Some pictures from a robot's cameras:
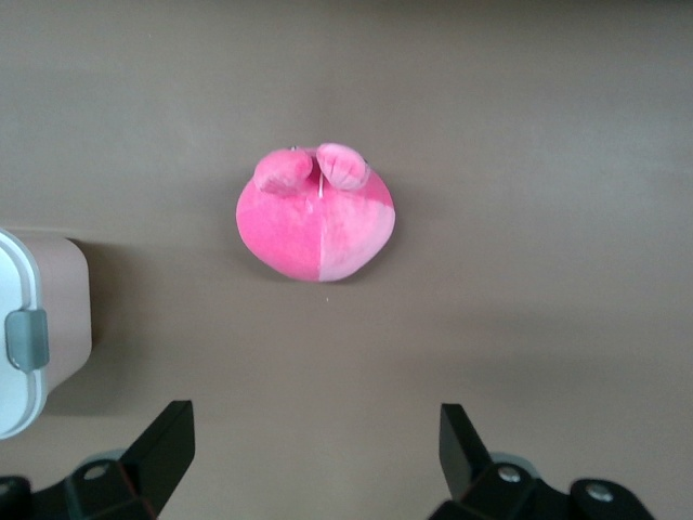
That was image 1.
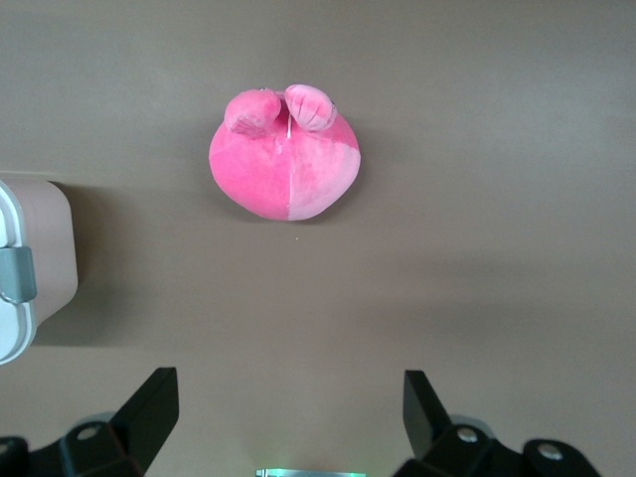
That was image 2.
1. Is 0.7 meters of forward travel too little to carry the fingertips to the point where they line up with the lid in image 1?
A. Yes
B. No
B. No
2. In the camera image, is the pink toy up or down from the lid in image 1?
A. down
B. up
B. up
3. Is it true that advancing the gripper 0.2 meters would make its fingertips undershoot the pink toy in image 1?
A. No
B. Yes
B. Yes
